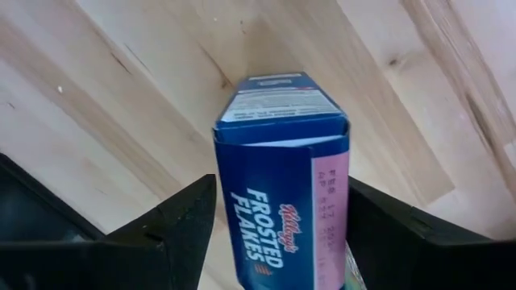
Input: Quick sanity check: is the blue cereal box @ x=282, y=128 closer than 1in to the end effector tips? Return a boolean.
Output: false
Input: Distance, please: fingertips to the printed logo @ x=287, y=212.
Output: 0.026m
